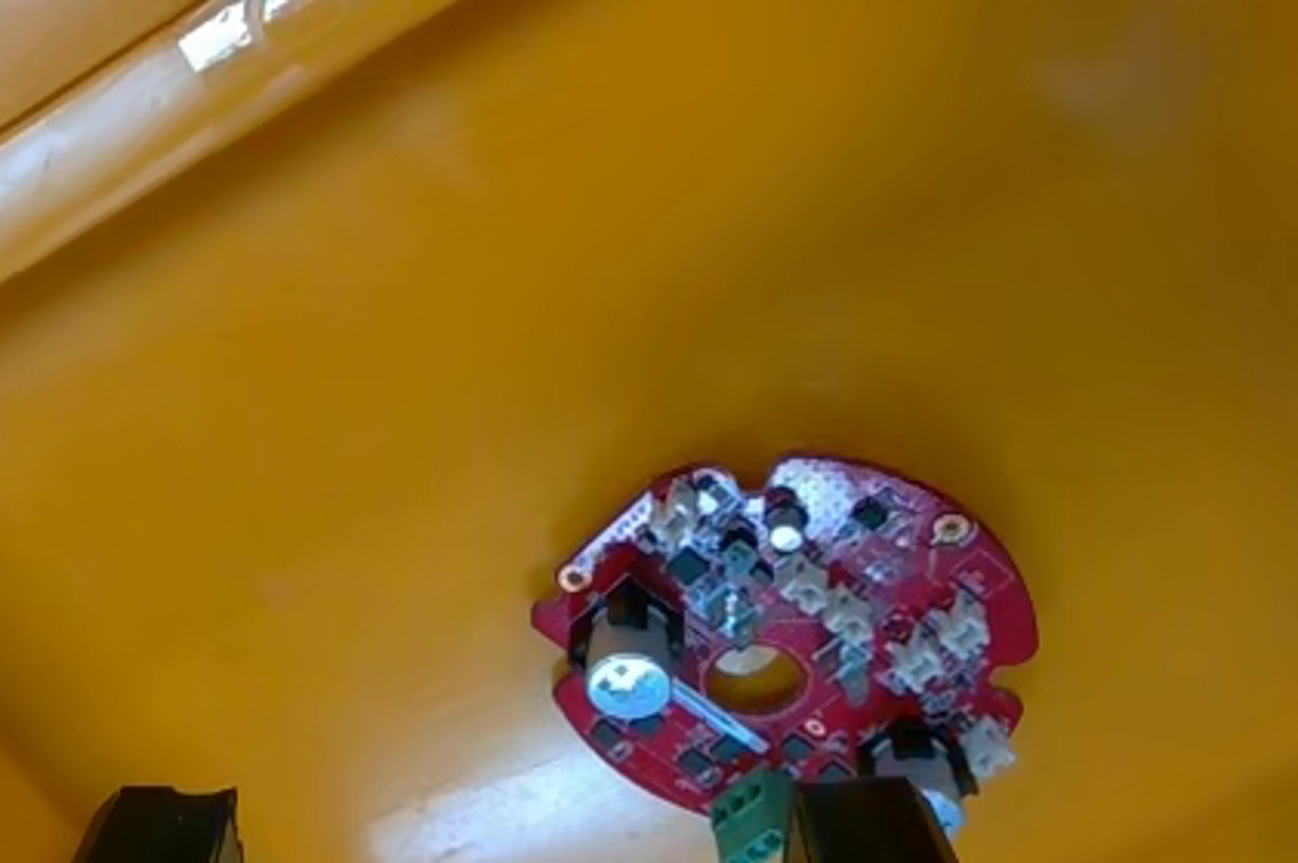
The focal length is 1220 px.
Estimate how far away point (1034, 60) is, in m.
0.208
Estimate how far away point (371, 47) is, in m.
0.142
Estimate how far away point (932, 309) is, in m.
0.222
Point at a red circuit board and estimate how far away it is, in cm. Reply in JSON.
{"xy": [867, 602], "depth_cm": 22.3}
